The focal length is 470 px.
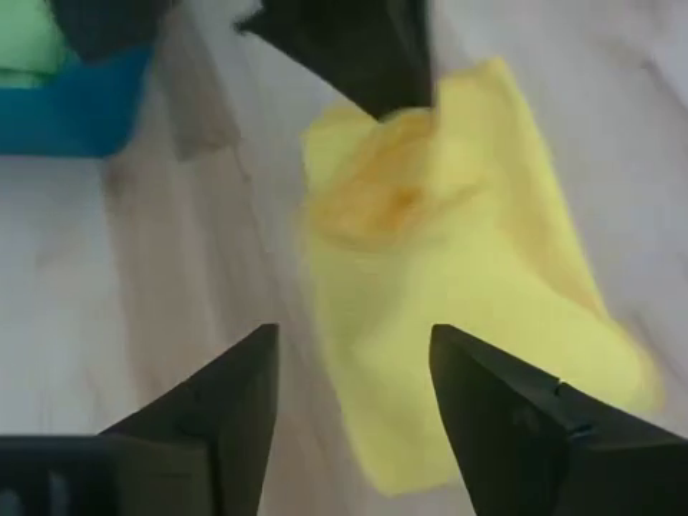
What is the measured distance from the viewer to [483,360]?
84mm

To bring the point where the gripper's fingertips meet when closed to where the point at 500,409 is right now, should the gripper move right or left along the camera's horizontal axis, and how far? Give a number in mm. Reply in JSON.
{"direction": "right", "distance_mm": 22}

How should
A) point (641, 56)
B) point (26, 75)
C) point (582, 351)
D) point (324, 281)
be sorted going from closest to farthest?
point (582, 351) → point (324, 281) → point (26, 75) → point (641, 56)

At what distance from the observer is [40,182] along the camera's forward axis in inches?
9.92

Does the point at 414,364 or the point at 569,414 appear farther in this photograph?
the point at 414,364

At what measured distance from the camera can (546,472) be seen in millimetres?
64

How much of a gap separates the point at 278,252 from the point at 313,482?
0.106m

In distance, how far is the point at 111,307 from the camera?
0.741ft

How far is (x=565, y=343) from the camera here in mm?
179

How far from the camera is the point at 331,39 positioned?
6.02 inches

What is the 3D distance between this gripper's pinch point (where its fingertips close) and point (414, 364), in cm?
8.3

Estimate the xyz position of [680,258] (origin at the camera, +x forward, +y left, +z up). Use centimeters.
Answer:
(22.4, -15.4, 0.0)

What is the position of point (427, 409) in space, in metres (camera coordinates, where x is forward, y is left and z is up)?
(0.181, -0.032, -0.058)

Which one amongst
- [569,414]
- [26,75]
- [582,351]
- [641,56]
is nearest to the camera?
[569,414]

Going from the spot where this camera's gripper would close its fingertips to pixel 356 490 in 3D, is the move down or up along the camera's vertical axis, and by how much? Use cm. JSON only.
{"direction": "down", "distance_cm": 7.9}

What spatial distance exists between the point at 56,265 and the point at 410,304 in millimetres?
184

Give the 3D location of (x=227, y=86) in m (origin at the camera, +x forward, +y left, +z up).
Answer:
(0.268, 0.069, 0.100)

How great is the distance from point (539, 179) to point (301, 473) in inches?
6.56

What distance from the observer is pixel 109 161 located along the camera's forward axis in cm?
25.5

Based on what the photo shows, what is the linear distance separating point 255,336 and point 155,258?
0.525 ft

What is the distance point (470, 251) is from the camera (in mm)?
196

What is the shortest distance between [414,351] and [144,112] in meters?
0.205

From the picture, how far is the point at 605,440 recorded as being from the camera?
0.192 ft

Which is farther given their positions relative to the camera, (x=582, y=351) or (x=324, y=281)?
(x=324, y=281)

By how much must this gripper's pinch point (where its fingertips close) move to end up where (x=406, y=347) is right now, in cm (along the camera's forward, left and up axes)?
(7.7, -2.2, -1.6)

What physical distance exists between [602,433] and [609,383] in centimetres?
13.2

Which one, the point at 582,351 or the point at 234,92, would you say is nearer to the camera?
the point at 582,351
